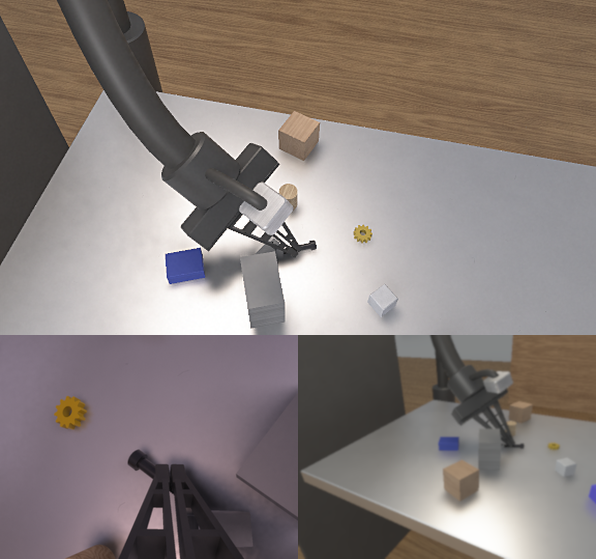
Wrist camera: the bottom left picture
At what distance from the camera does the gear at (65,411) appear? Answer in cm.
18 cm.
which is nearer, the bolt at (143,464) or the USB stick at (232,526)
Pretty sure it's the USB stick.
Next, the distance between the bolt at (143,464) and the USB stick at (232,526). Answer in cm.
Looks like 6 cm.
